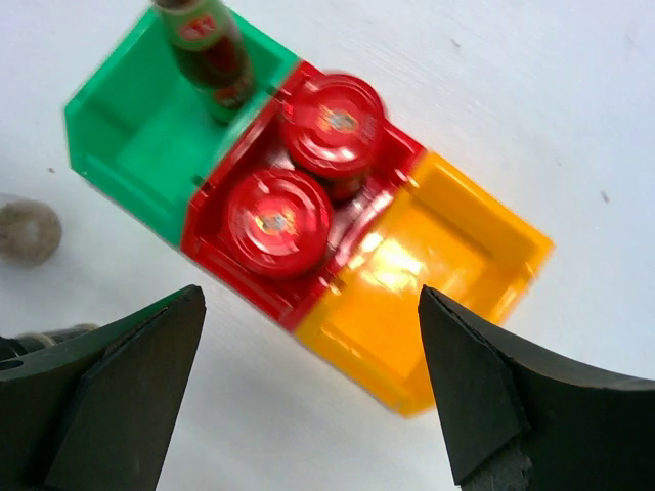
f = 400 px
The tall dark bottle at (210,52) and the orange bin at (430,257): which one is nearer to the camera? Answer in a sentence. Weighing the tall dark bottle at (210,52) against the orange bin at (430,257) for camera distance, the nearer is the tall dark bottle.
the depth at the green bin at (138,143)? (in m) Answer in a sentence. From the viewpoint of this photo, the green bin at (138,143) is 0.376 m away.
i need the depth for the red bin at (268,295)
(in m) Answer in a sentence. Seen from the camera, the red bin at (268,295) lies at a depth of 0.325 m.
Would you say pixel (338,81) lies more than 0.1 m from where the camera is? Yes
